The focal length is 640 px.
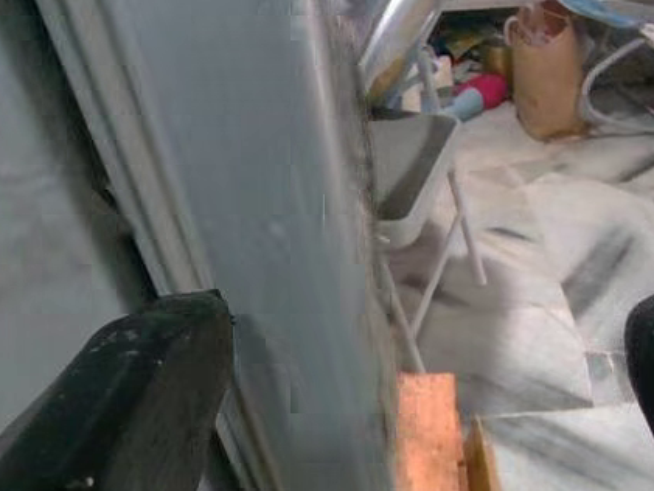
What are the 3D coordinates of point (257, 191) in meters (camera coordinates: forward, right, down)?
(0.109, -0.011, -0.009)

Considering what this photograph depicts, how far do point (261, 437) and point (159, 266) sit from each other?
5.3 cm

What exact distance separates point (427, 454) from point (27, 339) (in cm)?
76.8

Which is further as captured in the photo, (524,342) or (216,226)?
(524,342)

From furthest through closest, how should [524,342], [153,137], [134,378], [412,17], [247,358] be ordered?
[524,342], [412,17], [247,358], [153,137], [134,378]

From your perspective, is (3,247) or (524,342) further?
(524,342)

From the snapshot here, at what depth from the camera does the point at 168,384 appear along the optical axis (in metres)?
0.077

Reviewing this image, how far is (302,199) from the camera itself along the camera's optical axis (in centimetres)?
11.2

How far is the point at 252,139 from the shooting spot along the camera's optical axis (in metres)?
0.104

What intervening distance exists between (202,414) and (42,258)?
4.4cm

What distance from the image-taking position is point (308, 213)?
0.113 metres

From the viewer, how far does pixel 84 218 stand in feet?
0.359

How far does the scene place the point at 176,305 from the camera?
90mm

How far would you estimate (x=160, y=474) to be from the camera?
0.244 ft

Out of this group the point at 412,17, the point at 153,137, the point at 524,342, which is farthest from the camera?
the point at 524,342

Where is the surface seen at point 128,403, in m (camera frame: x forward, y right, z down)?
(0.068, -0.021, 0.017)

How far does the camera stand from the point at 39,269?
115 millimetres

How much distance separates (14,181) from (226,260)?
3.5 cm

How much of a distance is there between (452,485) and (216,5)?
0.782 meters

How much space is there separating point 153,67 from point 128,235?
1.14 inches

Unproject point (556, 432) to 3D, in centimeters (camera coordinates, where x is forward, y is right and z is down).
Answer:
(98.2, 37.2, 30.3)

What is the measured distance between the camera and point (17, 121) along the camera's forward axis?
0.102 m

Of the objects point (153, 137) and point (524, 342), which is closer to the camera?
point (153, 137)
